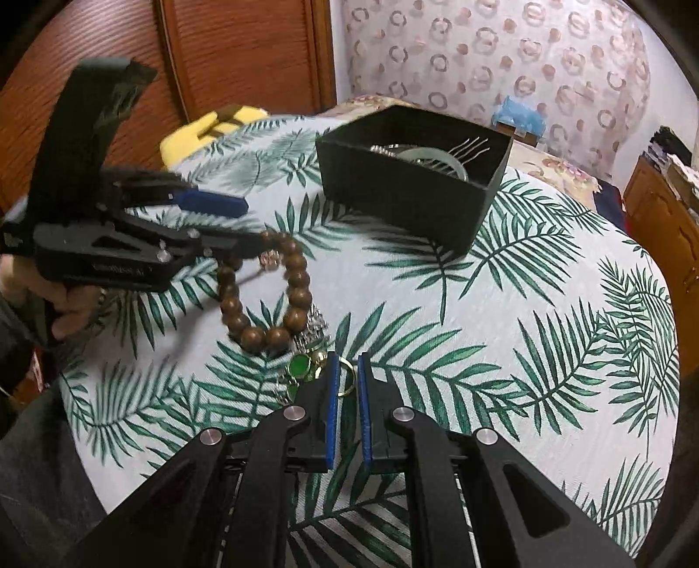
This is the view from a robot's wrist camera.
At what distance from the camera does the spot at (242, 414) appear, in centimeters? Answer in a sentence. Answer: The depth of the spot at (242, 414) is 12.2 cm.
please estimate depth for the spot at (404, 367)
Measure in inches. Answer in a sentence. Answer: From the lens, the spot at (404, 367) is about 5.2 in away.
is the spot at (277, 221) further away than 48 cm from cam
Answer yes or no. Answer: No
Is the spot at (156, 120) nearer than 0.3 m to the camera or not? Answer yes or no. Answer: No
